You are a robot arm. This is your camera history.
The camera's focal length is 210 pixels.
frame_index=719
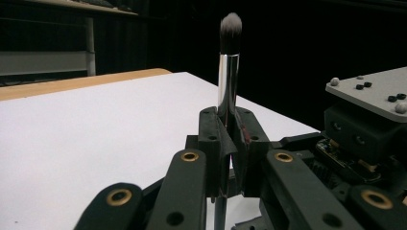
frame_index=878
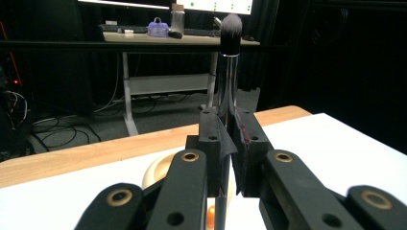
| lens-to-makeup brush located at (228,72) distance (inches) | 3.5 |
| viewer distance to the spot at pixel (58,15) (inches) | 50.5 |
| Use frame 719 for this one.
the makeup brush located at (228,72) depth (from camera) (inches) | 3.6 |
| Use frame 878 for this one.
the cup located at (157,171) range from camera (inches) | 9.4 |
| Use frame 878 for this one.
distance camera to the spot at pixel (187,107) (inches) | 83.0 |
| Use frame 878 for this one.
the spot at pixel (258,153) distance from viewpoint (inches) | 3.1 |
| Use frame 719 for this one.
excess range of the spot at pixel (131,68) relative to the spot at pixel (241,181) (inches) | 81.4 |
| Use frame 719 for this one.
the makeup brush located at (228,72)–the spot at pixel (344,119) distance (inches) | 4.1 |
